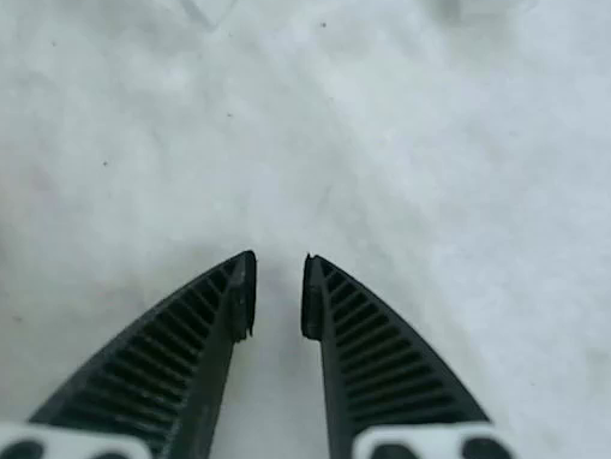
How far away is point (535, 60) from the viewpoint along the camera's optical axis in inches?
7.15

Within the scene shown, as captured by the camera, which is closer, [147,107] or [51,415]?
[51,415]

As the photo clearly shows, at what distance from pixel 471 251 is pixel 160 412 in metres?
0.12

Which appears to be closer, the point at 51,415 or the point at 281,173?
the point at 51,415

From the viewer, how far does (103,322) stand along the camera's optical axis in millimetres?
161

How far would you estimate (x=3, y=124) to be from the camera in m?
0.16

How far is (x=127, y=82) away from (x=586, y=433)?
0.18 m

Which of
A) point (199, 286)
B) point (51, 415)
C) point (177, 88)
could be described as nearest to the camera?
point (51, 415)

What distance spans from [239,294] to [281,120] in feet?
0.22

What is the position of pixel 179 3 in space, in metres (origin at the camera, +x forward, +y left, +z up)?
(0.170, 0.040, 0.073)

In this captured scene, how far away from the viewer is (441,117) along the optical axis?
7.01 inches

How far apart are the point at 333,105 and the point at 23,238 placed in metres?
0.10

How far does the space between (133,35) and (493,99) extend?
0.12m

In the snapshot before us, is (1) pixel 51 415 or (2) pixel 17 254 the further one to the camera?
(2) pixel 17 254

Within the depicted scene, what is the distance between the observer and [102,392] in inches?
3.60

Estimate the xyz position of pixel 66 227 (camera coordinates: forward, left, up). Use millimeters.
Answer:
(163, 73, 1)

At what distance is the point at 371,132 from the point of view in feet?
0.57

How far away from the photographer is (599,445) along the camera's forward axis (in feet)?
0.58

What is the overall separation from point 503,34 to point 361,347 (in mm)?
127

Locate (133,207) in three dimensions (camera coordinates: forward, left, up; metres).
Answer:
(0.165, 0.053, 0.007)

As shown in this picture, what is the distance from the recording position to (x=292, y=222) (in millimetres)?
170

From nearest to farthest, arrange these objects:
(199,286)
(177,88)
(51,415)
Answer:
1. (51,415)
2. (199,286)
3. (177,88)

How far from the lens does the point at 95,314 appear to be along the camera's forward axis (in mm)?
162
